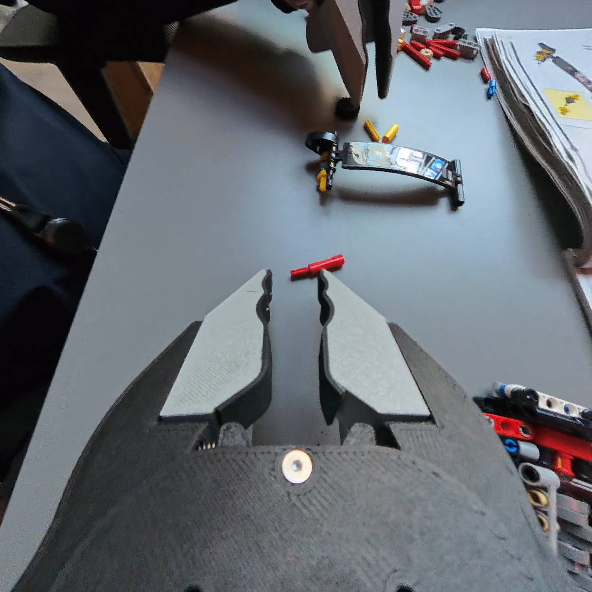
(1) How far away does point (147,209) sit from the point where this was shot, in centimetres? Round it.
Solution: ~19 centimetres.
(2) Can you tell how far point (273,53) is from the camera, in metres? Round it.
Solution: ~0.25 metres.
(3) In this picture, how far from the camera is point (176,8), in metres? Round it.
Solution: ~0.25 metres.
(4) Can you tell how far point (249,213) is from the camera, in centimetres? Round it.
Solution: ~19 centimetres.
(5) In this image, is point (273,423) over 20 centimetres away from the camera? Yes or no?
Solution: No.
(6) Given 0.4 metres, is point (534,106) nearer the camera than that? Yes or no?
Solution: Yes.
